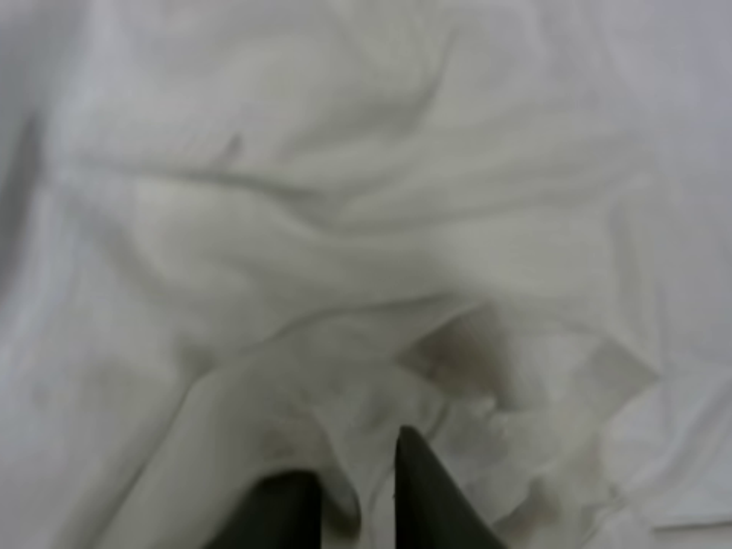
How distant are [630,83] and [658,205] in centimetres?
4.9

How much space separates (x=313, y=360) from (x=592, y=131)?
13.1cm

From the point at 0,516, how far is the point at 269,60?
0.123m

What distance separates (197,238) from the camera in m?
0.122

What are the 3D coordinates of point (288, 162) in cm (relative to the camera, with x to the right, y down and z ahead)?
(-2.0, -3.0, 13.1)

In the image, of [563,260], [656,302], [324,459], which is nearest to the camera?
[324,459]

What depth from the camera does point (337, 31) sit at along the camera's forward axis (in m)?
0.137

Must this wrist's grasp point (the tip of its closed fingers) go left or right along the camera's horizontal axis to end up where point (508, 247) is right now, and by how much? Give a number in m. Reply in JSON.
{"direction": "right", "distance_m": 0.049}

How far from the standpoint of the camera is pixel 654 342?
19.8cm

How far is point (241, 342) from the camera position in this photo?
0.415 feet

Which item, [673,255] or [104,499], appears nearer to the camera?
[104,499]

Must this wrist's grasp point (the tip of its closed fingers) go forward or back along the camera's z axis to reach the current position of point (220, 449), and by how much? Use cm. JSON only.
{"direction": "forward", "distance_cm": 3.0}

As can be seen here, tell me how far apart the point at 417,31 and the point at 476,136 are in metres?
0.036

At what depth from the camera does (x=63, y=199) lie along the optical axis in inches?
4.30

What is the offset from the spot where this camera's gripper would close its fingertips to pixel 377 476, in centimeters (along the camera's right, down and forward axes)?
(0.5, 2.4, 4.7)

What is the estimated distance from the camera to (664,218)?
19.9 cm

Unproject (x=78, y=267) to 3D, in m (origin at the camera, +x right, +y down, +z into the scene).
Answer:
(-0.065, -0.002, 0.111)

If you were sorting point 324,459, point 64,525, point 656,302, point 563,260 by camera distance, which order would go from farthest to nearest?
1. point 656,302
2. point 563,260
3. point 324,459
4. point 64,525

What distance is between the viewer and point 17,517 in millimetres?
106

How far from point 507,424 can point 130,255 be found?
0.399 ft

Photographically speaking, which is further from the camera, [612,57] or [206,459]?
[612,57]

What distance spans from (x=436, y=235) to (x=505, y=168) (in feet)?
0.116

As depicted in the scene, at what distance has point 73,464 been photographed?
11.0 cm

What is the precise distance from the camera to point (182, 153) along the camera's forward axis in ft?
0.393

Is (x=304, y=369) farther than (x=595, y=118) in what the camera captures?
No

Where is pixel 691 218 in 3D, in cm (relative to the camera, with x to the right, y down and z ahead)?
(13.6, -2.3, 20.7)

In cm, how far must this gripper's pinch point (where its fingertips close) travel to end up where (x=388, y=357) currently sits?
4.8
